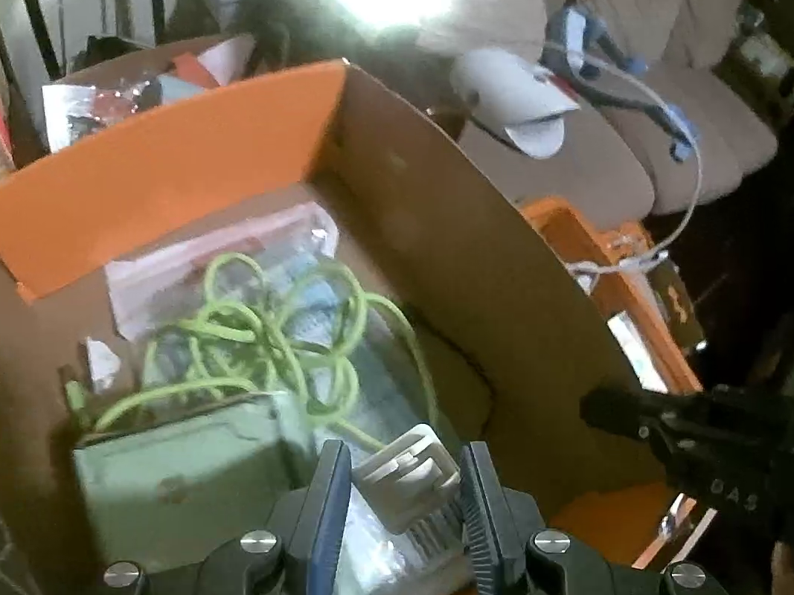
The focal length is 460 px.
| the small white clip at (413, 476) breadth | 1.1 inches. |
| less depth (the cardboard box at (429, 234) vs the small white clip at (413, 476)) | The small white clip. |
